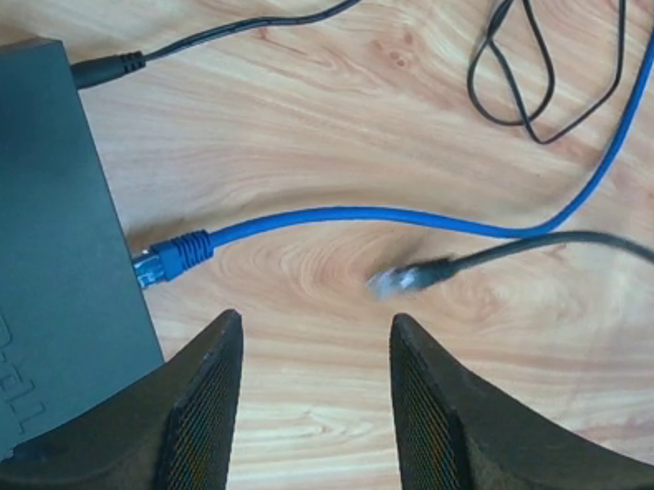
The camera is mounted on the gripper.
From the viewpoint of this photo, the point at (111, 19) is 0.217 meters away.
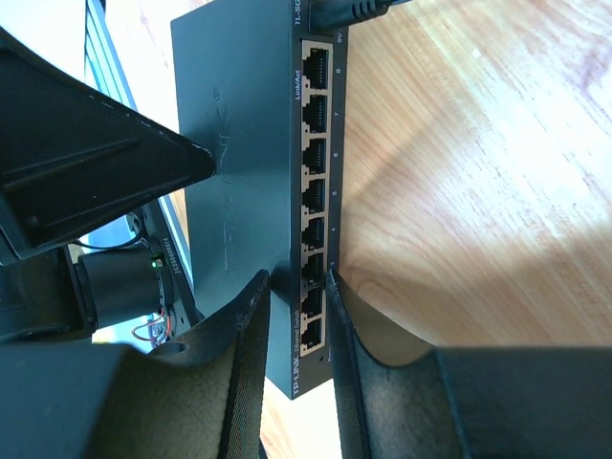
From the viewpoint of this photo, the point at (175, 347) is 0.071 meters away.
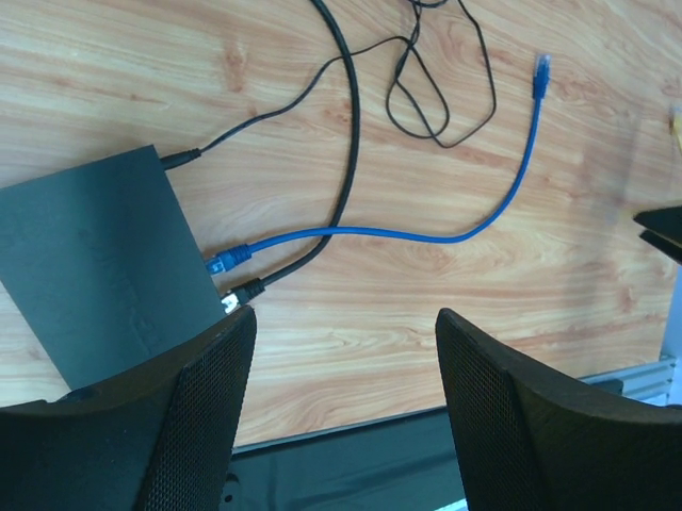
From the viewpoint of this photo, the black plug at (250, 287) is 0.298 meters away.
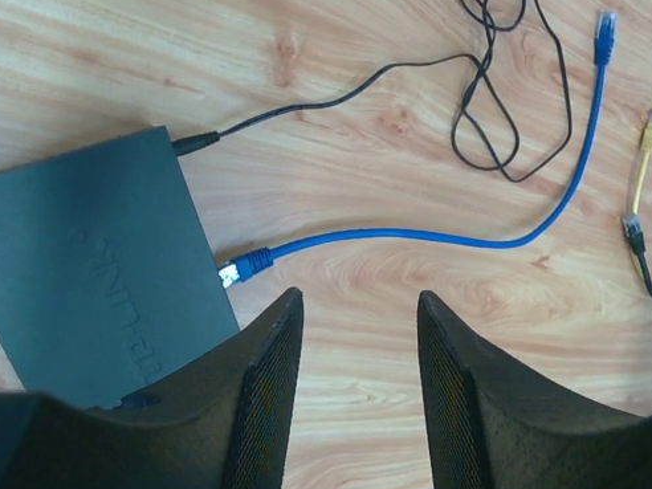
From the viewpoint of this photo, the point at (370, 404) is 0.373 meters away.
